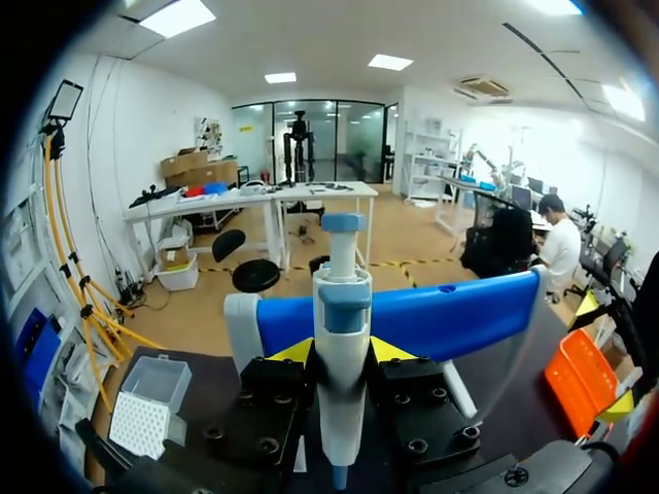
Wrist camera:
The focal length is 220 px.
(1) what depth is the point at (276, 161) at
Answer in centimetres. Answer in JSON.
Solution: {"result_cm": 503.6}
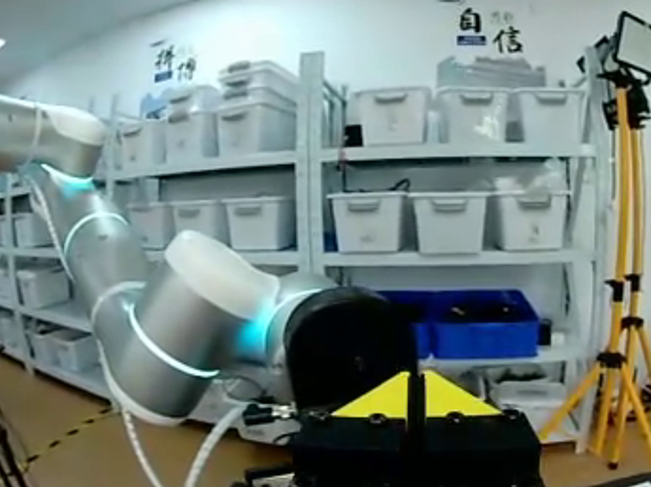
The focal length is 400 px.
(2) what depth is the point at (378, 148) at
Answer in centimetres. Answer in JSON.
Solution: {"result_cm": 150.2}
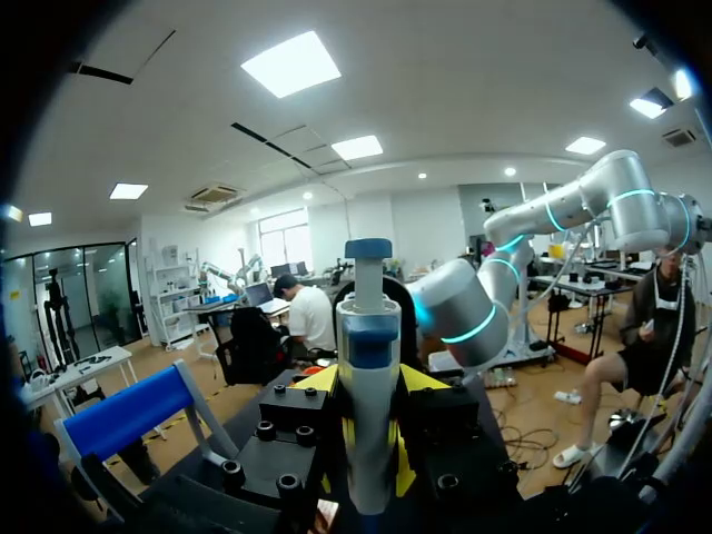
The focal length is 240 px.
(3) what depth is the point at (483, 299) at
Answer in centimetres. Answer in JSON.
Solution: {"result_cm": 32.5}
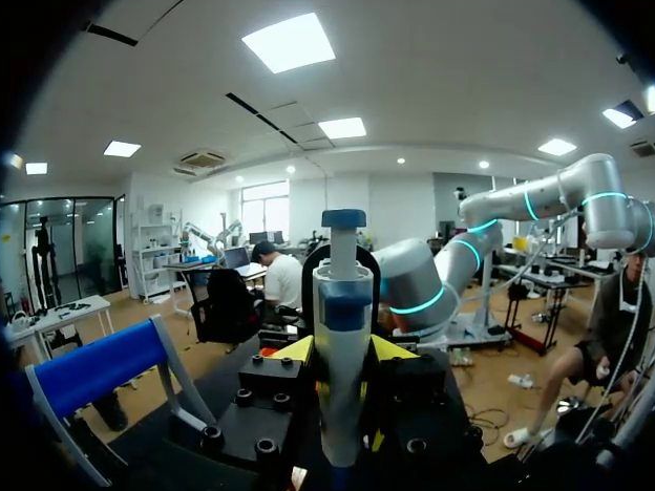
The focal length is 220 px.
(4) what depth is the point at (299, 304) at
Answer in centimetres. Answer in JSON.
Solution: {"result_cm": 184.7}
